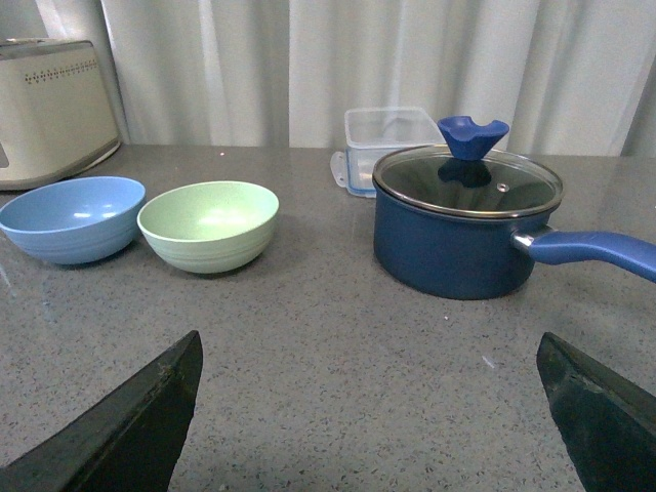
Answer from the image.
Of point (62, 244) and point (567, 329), point (567, 329) is lower.
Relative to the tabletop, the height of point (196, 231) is 1.5 cm.
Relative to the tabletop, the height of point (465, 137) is 12.7 cm.
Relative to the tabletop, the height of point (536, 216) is 8.1 cm.
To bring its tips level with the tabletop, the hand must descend 15.0 cm.
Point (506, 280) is 2.0 cm above the tabletop.
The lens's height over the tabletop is 22.0 cm.
